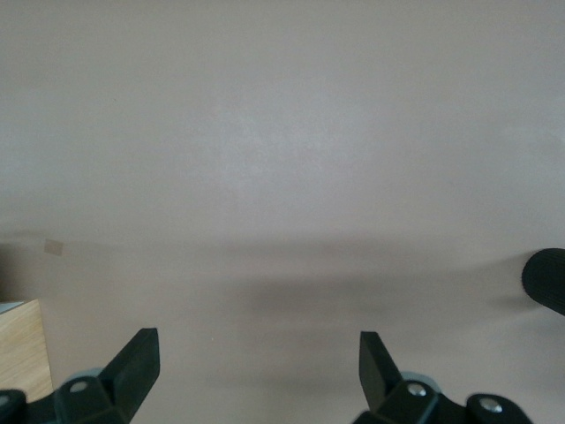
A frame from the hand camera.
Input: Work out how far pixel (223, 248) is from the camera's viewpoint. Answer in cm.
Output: 55.5 cm
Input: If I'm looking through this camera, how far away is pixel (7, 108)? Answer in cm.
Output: 54.0 cm
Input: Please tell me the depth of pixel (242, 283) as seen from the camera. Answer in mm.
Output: 559 mm
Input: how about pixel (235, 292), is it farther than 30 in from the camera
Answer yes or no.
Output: no
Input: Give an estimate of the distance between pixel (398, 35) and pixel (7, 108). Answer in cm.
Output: 62.7 cm
